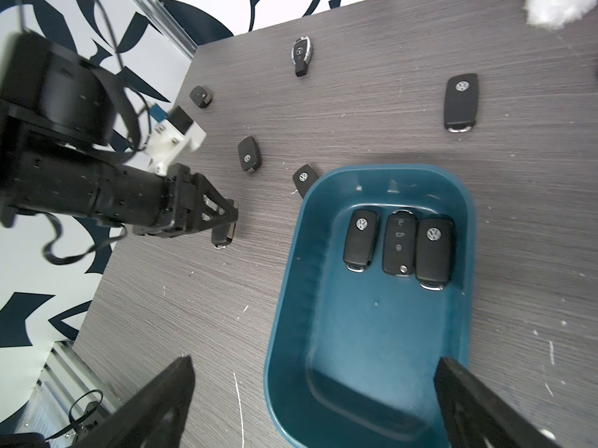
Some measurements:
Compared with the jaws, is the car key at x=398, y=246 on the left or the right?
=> Right.
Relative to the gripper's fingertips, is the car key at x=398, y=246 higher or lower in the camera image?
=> Higher.
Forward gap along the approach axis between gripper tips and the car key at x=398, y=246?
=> 16.6 centimetres.
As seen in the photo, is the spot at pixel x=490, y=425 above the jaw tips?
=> No.
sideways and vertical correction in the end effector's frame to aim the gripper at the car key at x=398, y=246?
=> 7.9 centimetres right, then 4.9 centimetres down.
